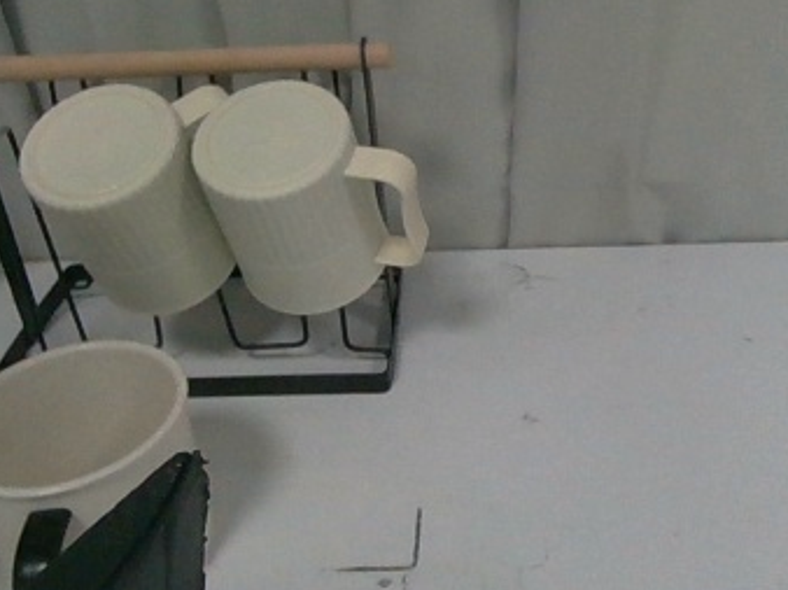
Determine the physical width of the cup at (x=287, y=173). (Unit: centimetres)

around 8.7 centimetres

